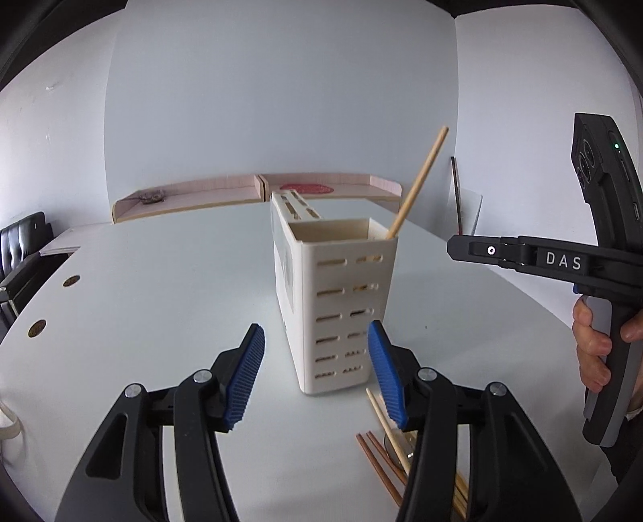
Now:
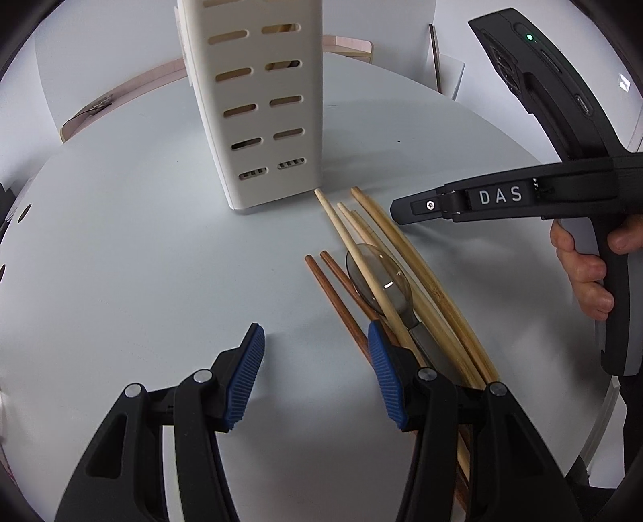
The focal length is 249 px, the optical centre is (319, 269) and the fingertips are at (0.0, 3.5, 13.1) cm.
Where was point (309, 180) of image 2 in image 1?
[361, 379]
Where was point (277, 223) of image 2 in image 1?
[336, 407]
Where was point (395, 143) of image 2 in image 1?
[423, 329]
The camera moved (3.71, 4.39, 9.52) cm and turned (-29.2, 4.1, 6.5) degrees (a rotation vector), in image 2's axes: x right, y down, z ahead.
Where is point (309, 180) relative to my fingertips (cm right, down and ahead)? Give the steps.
Same point in image 1: (361, 379)
Lens distortion: too large to triangulate
Depth by eye ≈ 17.6 cm
Right of the camera ≈ -0.8 cm
Down from the camera ≈ -6.6 cm
Offset = (right, down, depth) − fingertips = (-0.8, -6.6, 17.6) − (0.0, 3.5, 13.1) = (-0.8, -10.1, 4.5) cm
Between the fingers? no
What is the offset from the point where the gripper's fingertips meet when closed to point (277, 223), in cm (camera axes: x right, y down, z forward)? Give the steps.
Same point in image 1: (336, 407)
Lens distortion: too large to triangulate
Depth by eye ≈ 17.1 cm
Right of the camera ≈ -3.0 cm
Down from the camera ≈ -3.3 cm
Offset = (right, down, depth) − fingertips = (-3.0, -3.3, 17.1) − (0.0, 3.5, 13.1) = (-3.0, -6.8, 4.0) cm
Between the fingers? no
